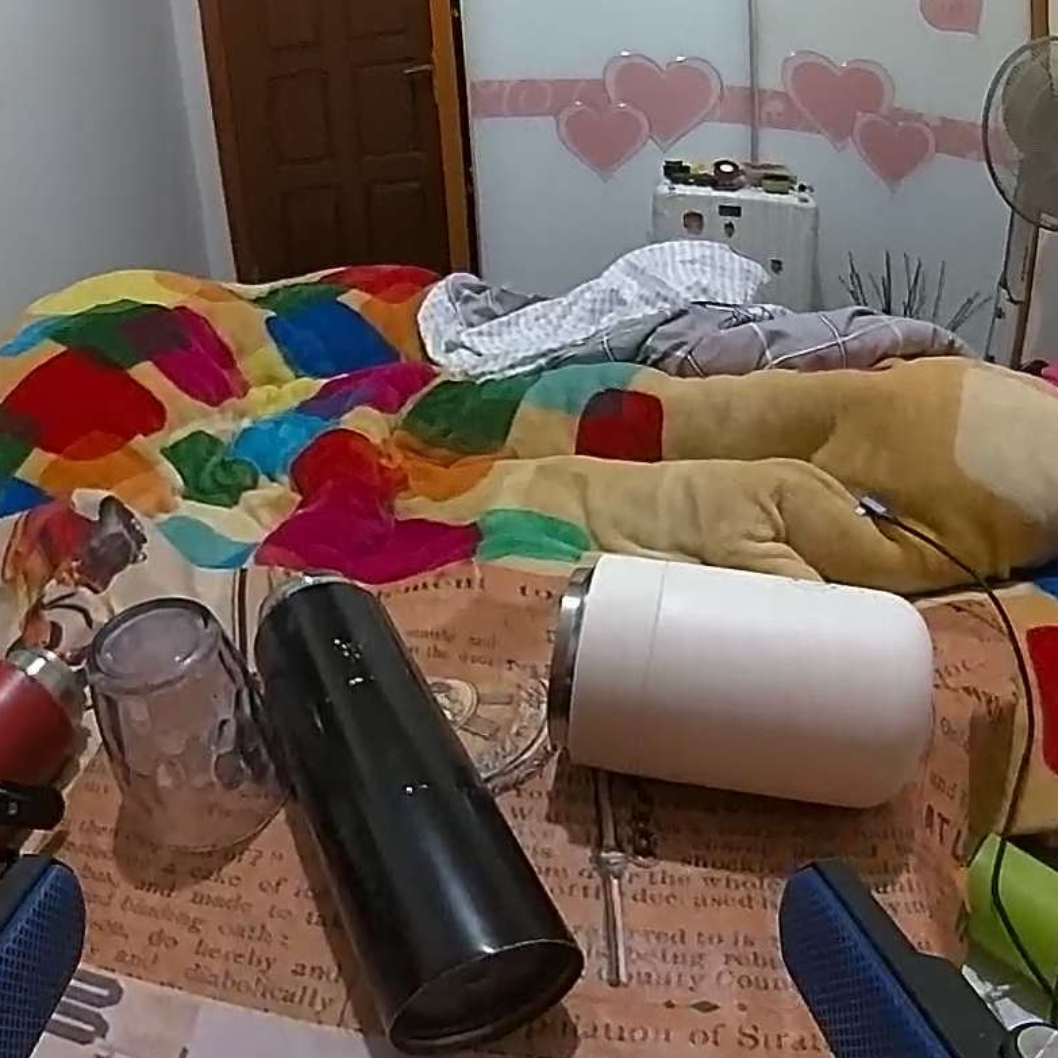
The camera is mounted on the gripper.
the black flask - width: 0.058 m
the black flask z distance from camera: 0.256 m
